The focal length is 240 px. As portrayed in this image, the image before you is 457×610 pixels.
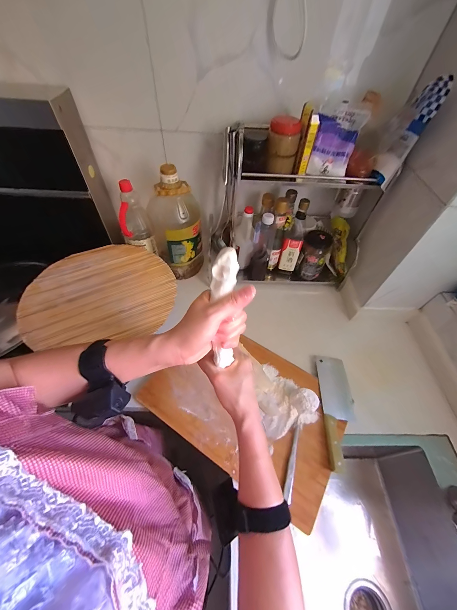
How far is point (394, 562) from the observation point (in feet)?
2.003

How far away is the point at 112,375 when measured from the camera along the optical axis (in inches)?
12.36

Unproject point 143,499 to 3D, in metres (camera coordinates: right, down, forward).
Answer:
(-0.099, 0.227, 0.279)

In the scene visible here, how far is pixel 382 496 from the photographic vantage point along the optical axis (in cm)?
67.9

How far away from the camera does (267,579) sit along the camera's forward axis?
0.826 feet

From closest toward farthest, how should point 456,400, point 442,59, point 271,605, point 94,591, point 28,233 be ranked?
1. point 94,591
2. point 271,605
3. point 442,59
4. point 456,400
5. point 28,233

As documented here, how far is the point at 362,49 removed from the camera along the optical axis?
114.0cm

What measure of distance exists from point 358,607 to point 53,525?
0.869 meters

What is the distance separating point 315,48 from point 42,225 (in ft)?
4.783

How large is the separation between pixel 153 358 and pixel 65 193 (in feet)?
2.070

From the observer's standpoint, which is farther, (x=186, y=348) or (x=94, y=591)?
(x=186, y=348)

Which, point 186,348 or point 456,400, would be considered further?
point 456,400

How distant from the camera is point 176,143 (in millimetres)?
676

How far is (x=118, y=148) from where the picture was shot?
676 millimetres

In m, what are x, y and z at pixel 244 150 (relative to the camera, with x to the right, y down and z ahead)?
(0.040, -0.377, 0.586)

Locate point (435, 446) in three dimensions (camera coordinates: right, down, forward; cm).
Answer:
(49.2, 33.7, 56.9)

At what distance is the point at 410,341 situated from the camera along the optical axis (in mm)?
751

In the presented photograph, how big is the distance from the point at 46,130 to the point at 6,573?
0.750 m

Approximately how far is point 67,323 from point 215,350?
44.3cm

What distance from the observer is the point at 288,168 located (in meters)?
0.618

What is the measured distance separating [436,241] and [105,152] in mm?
887

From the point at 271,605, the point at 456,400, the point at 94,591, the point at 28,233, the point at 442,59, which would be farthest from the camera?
the point at 28,233
